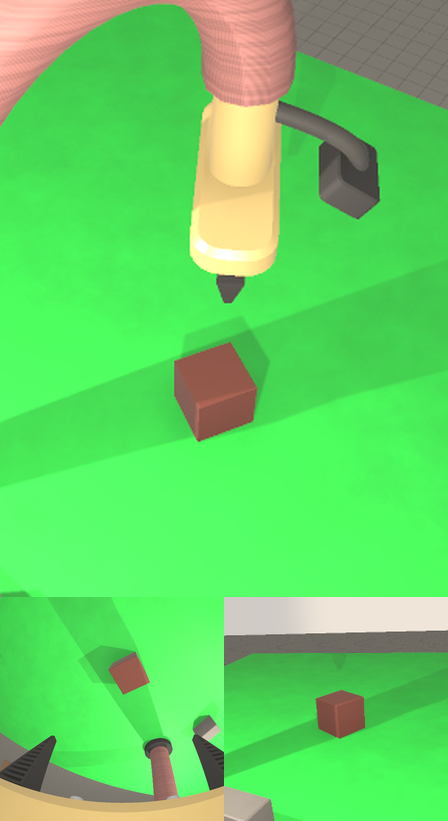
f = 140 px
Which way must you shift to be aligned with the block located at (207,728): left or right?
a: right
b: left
a
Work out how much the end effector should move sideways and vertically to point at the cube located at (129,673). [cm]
Right: 1 cm, up: 0 cm
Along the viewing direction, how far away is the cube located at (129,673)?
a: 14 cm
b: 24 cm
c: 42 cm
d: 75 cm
b
